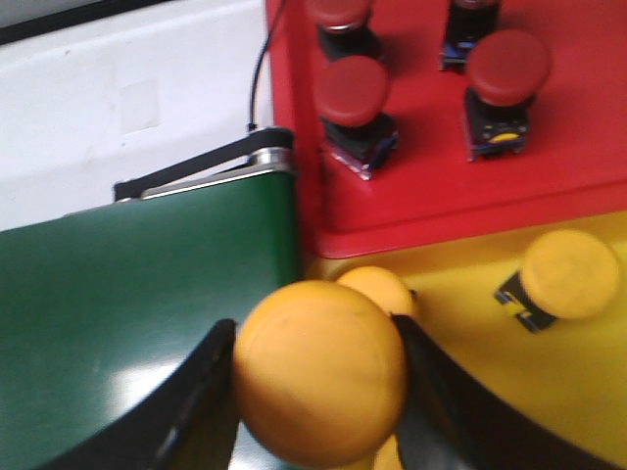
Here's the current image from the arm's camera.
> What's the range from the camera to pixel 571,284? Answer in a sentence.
In this image, the depth of pixel 571,284 is roughly 20 centimetres.
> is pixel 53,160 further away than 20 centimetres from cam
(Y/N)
Y
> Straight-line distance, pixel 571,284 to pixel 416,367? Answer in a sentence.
Between pixel 571,284 and pixel 416,367, the distance is 14 centimetres.
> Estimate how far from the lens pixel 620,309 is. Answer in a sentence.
Pixel 620,309 sits 26 centimetres from the camera.
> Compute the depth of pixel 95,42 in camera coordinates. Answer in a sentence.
In camera coordinates, pixel 95,42 has a depth of 39 centimetres.
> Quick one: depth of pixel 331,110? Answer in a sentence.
The range from the camera to pixel 331,110 is 24 centimetres.
